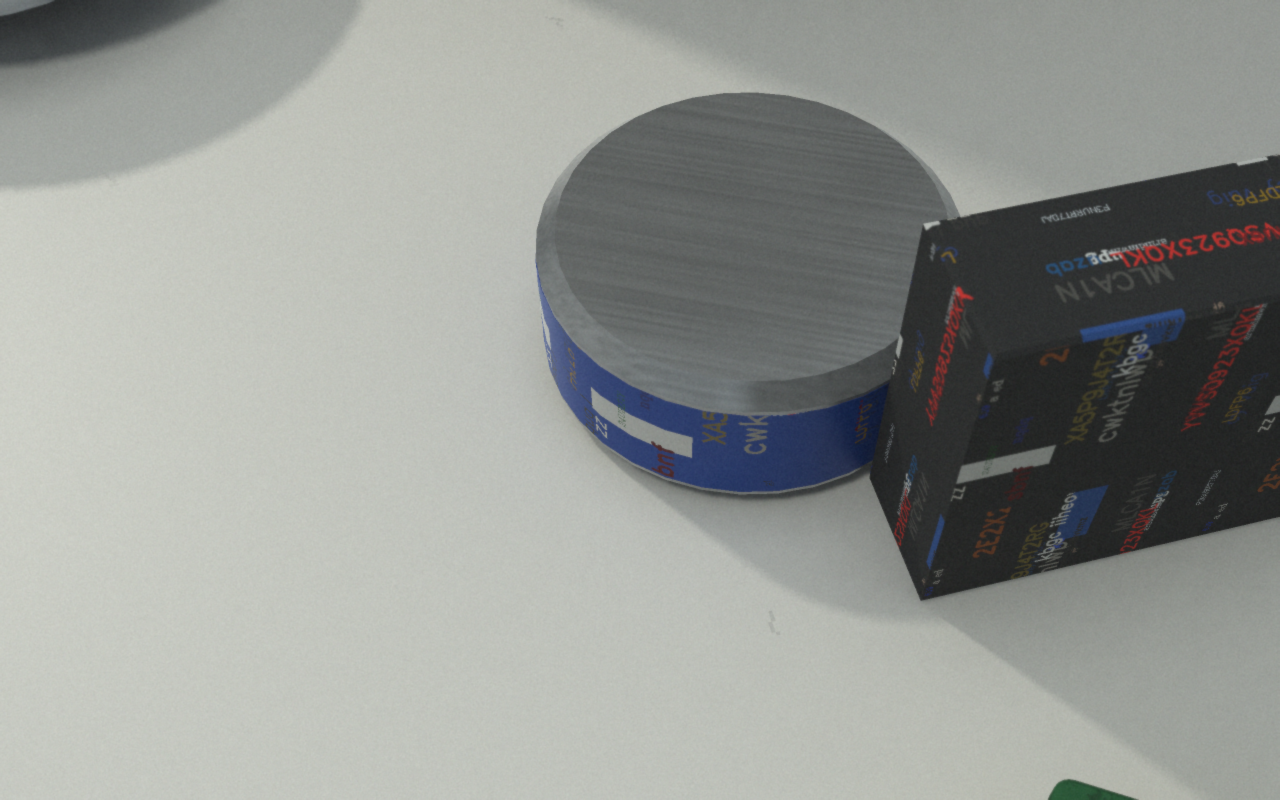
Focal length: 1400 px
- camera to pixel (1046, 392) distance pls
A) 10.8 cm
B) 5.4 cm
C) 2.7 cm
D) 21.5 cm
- D) 21.5 cm
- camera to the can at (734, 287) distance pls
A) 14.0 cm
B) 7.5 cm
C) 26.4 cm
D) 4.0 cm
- C) 26.4 cm
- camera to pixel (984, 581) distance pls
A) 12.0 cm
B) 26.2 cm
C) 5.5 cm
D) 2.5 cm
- B) 26.2 cm
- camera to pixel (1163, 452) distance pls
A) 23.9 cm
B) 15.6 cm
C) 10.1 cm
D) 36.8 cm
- A) 23.9 cm
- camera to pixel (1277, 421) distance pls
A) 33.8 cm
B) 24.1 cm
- B) 24.1 cm
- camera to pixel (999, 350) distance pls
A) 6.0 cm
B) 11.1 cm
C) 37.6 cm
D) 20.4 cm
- D) 20.4 cm
